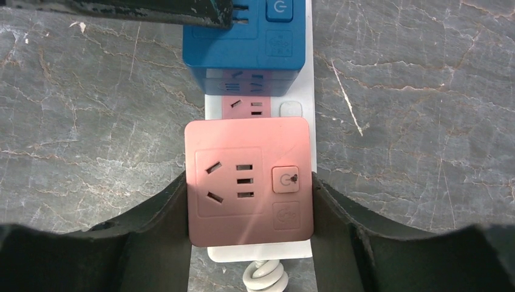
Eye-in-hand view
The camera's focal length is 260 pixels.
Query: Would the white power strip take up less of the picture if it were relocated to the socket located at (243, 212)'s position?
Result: No.
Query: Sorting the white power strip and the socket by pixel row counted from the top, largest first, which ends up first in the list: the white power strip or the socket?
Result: The socket.
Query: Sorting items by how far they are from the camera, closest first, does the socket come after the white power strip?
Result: No.
